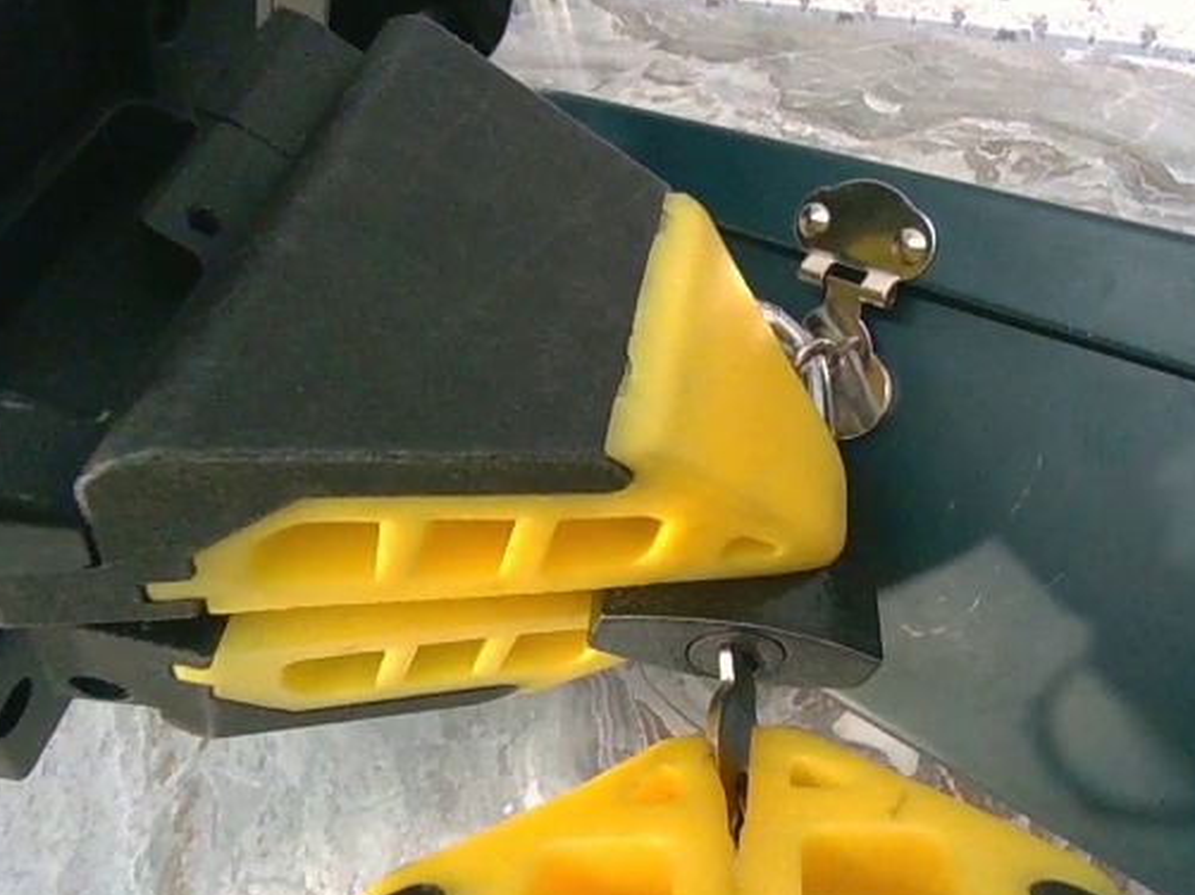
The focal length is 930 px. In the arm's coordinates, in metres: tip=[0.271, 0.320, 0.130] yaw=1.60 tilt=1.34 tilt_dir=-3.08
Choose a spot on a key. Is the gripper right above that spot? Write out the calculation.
Key: pixel (726, 721)
Going straight down, the gripper lands at: (738, 785)
Error right in the image: about 0.000 m
Error up in the image: about 0.002 m
Image right, in the arm's axes = (cos(yaw), sin(yaw)) = (cos(1.60), sin(1.60)) = (-0.029, 1.000)
Image up, in the arm's axes = (-sin(yaw), cos(yaw)) = (-1.000, -0.029)
Move = error right * image right + error up * image up = 0.000 * (-0.029, 1.000) + 0.002 * (-1.000, -0.029) = (-0.002, 0.000) m
Goal = tip + move = (0.271, 0.320) + (-0.002, 0.000) = (0.269, 0.320) m
Length of the move = sqrt((-0.002)^2 + 0.000^2) = 0.002 m
Lined up (within 0.02 m)? 0.002 < 0.02, so yes
